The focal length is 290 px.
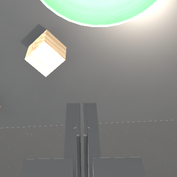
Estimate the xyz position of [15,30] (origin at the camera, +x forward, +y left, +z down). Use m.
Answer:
(0.427, 0.108, -0.086)

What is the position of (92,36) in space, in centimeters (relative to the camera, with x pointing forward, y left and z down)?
(43.6, -0.6, -7.8)

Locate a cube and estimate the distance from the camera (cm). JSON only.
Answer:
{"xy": [46, 53], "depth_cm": 40.5}

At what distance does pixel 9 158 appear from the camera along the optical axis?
1463mm

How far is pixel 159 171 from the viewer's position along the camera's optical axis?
5.058ft

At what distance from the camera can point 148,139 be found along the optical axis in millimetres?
1410

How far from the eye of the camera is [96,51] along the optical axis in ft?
1.479

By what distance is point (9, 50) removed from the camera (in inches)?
17.53

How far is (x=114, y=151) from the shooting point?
1452 mm

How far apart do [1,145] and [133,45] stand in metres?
1.130

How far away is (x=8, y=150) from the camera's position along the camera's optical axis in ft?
4.697

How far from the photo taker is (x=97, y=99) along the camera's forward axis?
50.2 centimetres
